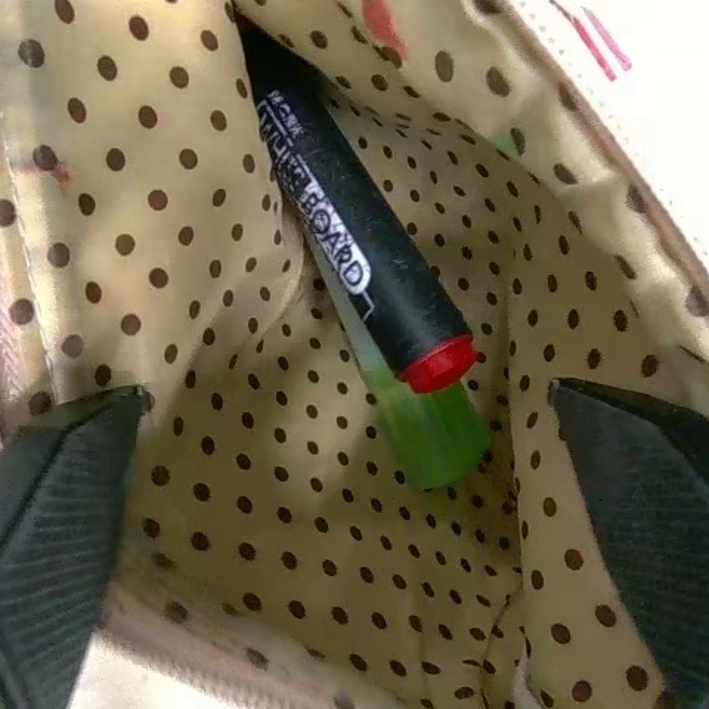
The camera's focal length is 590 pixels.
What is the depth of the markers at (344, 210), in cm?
13.4
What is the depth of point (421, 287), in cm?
12.9
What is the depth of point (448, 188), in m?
0.16
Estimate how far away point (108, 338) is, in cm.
9.5
